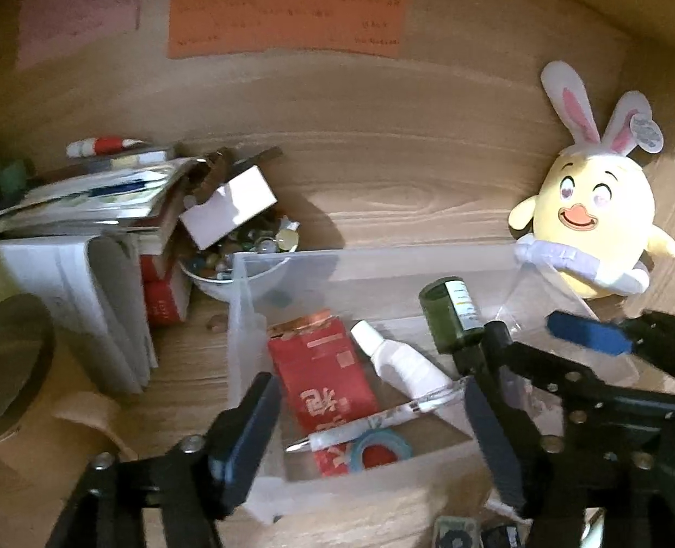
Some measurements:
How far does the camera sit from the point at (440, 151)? 32.9 cm.
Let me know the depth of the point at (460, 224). 39.4 cm.
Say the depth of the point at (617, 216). 24.7 cm.
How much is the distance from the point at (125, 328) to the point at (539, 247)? 38.4 cm.
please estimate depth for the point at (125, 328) 19.5 cm.
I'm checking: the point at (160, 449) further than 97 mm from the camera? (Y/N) Y.
